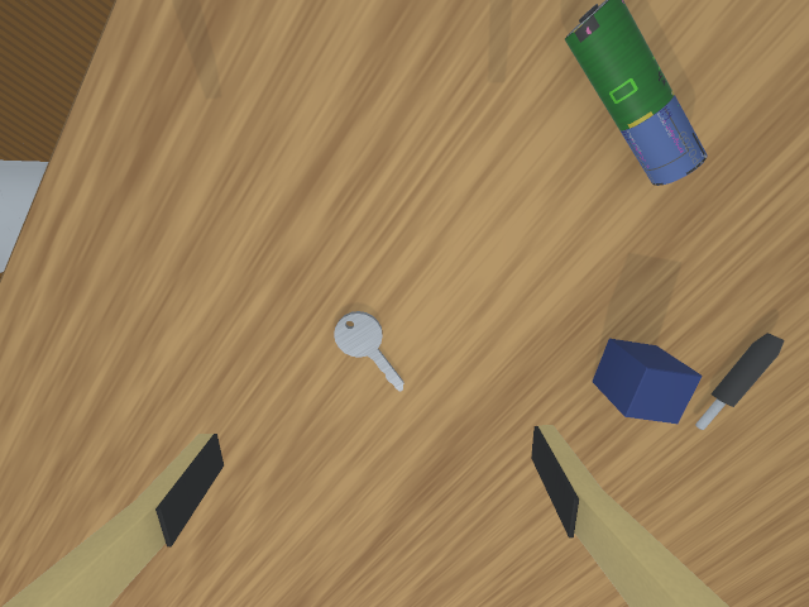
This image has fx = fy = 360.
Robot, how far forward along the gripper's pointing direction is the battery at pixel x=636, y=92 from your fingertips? 0.051m
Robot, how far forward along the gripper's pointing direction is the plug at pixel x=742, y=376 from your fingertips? 0.066m
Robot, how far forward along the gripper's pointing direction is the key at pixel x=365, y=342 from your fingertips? 0.067m
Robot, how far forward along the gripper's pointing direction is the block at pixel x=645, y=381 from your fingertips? 0.044m
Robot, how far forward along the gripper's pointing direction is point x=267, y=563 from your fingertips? 0.075m
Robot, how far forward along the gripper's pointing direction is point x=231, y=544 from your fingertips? 0.074m
